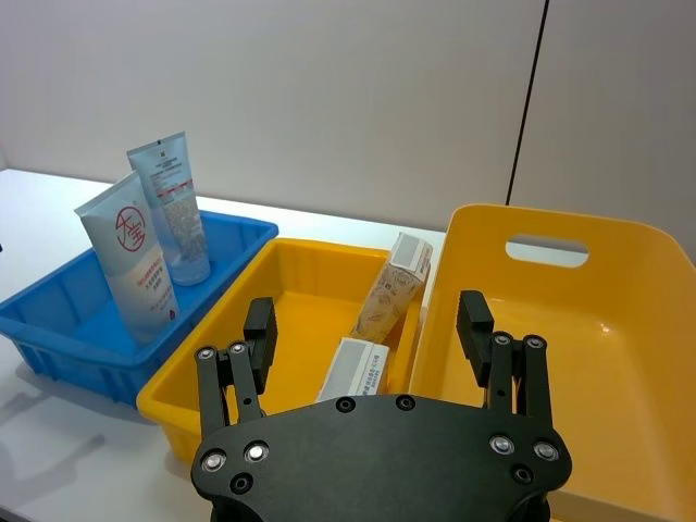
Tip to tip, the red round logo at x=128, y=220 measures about 3.5 cm.
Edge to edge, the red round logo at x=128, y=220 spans 2.4 cm.
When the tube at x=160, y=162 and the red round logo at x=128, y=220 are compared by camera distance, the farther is the tube.
